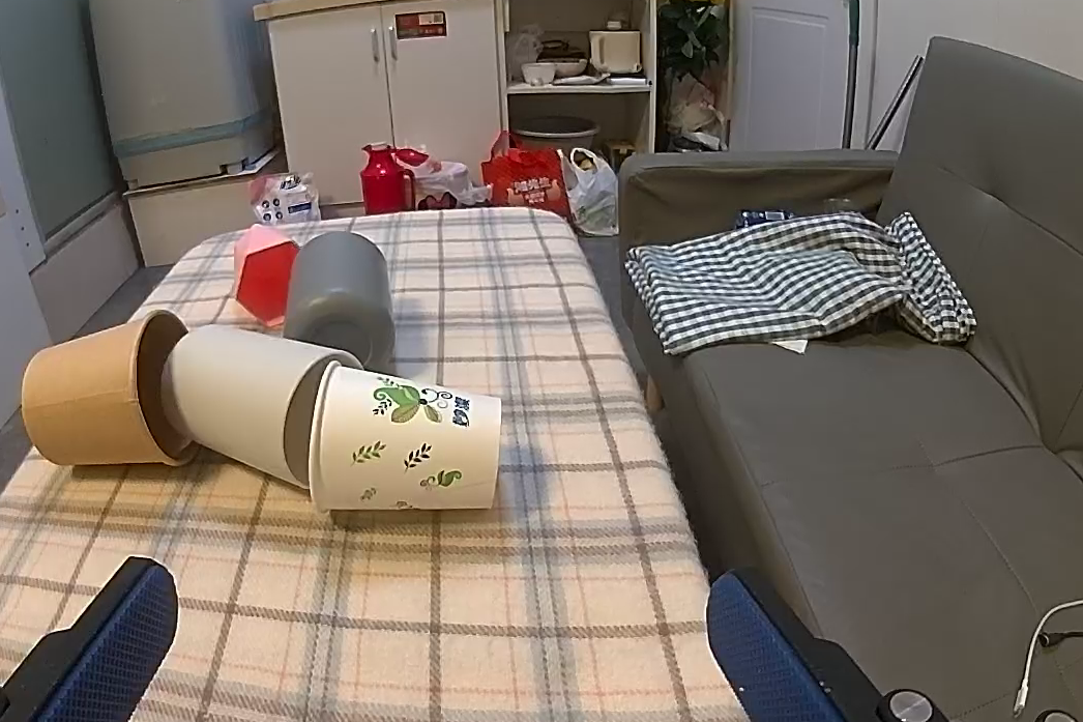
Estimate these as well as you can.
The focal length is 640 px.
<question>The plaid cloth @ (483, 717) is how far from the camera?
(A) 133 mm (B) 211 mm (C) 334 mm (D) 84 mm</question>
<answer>B</answer>
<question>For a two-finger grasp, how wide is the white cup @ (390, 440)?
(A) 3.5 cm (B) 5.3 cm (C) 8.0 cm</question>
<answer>C</answer>
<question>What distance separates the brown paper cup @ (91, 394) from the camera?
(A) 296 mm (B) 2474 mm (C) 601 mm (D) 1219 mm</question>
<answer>A</answer>
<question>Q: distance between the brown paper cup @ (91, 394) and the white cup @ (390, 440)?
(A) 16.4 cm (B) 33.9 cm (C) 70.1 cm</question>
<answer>A</answer>
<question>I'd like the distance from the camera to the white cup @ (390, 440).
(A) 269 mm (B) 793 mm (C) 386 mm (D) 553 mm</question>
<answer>A</answer>
